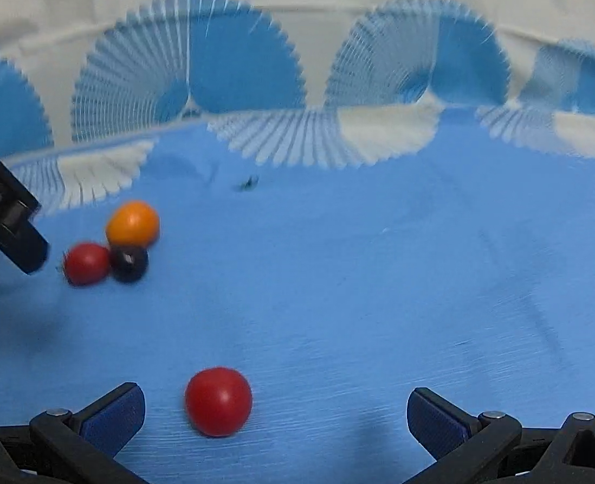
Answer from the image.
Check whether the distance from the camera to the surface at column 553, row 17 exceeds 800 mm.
No.

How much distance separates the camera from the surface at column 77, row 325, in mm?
I'd say 231 mm.

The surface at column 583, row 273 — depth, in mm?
About 249 mm from the camera.

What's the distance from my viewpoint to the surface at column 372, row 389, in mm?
189 mm, roughly.

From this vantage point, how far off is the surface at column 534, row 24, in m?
Estimated at 0.469 m.

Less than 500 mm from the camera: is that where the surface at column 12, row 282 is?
Yes.

